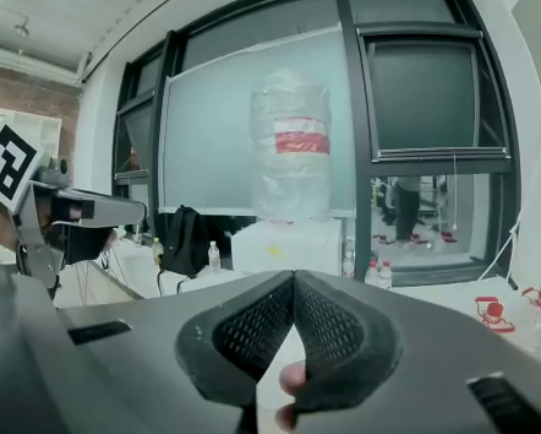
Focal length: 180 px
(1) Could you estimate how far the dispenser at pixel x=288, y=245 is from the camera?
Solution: That's 478 mm.
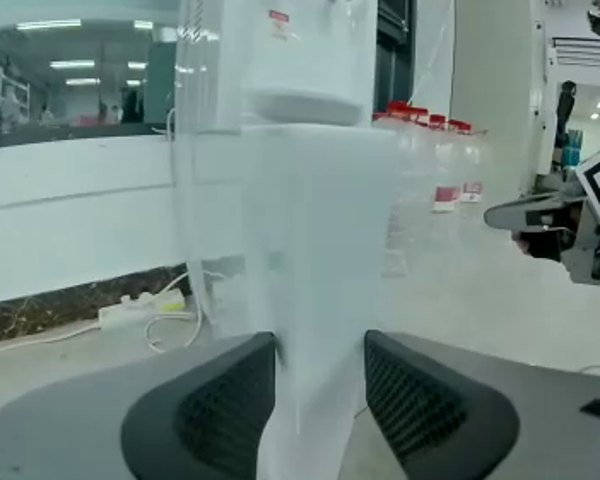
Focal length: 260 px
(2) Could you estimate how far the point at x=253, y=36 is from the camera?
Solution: That's 285 mm.
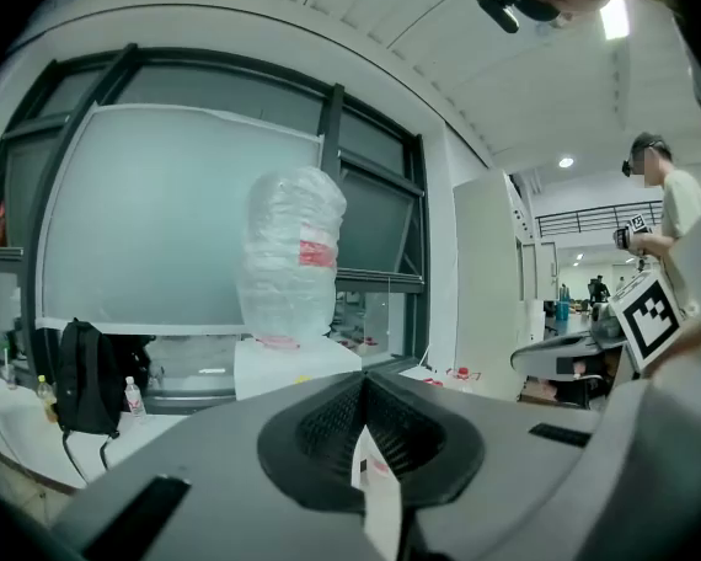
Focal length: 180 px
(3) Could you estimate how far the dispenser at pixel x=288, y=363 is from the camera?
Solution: That's 385 mm.
